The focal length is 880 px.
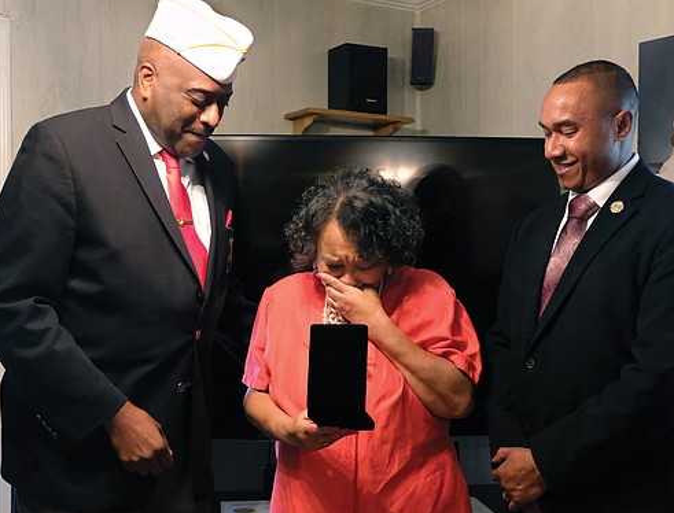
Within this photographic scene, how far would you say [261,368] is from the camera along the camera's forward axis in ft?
5.87

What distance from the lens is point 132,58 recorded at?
11.4 ft

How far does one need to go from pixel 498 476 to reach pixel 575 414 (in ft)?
0.72

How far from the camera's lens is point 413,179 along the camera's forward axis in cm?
266

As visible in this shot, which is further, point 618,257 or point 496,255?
point 496,255

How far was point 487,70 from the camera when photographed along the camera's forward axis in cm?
369

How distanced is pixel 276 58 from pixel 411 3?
740 mm

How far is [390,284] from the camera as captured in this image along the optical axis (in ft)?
6.09

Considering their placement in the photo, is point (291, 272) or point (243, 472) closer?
point (291, 272)

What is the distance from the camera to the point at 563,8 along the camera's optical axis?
3305 millimetres

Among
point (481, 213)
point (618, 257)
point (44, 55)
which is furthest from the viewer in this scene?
point (44, 55)

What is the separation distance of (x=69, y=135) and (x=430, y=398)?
865 millimetres

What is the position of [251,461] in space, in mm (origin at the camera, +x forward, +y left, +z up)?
(3520, 341, -823)

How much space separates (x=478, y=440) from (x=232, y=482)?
3.30 ft

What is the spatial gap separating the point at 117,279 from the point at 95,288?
5cm

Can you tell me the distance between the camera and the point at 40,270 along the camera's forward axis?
1.63 meters

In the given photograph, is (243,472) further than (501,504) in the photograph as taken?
Yes

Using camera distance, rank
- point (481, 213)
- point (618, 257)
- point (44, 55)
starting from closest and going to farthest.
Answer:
point (618, 257), point (481, 213), point (44, 55)

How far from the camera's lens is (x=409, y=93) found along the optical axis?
13.6 feet

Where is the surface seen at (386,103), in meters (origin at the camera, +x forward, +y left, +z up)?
(3.86, -0.22, 0.67)

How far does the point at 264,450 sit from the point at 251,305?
146 cm

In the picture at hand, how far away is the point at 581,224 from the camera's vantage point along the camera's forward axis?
1827 mm

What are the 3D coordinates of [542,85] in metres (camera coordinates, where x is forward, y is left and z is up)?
(3.39, -0.79, 0.66)
